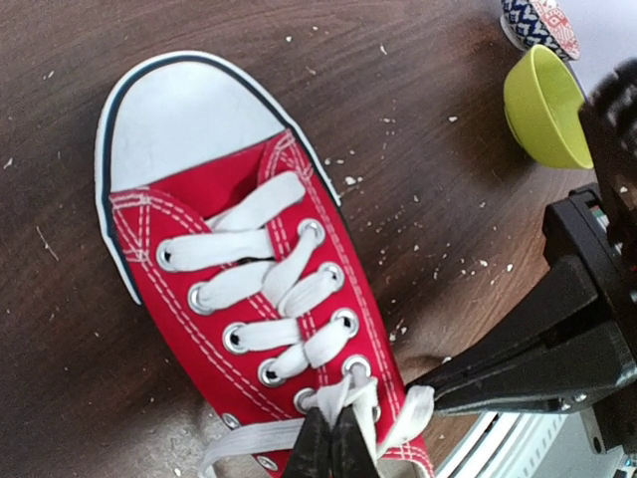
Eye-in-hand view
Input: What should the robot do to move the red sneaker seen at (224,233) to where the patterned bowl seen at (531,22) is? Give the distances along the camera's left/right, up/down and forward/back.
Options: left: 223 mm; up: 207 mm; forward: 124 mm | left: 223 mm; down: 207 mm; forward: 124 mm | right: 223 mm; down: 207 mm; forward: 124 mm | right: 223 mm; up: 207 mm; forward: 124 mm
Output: right: 223 mm; up: 207 mm; forward: 124 mm
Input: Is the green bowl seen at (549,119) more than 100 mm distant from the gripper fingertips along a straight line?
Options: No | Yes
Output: Yes
